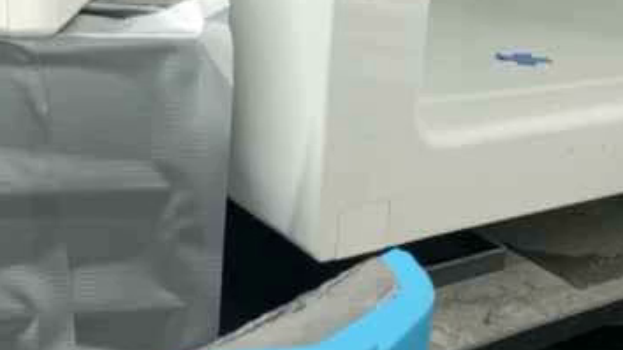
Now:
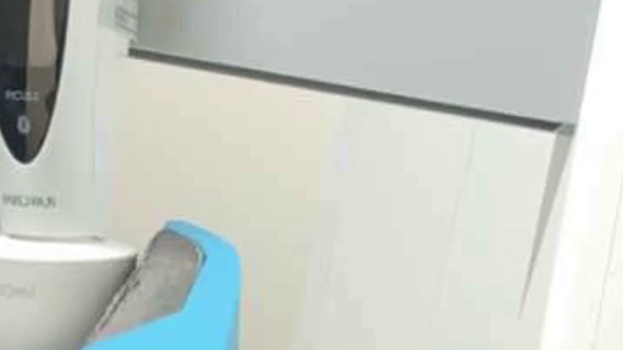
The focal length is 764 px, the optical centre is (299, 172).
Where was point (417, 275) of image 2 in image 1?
out of view
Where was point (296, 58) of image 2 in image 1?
out of view
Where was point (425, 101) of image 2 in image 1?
out of view
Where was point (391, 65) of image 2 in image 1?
out of view
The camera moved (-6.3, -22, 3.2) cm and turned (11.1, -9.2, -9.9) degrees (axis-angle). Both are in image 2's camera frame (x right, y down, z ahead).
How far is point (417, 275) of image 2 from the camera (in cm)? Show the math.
In image 1: out of view, so can't triangulate
Depth by eye: about 34.3 cm
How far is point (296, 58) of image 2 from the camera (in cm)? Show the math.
In image 1: out of view, so can't triangulate
Depth by eye: about 19.0 cm
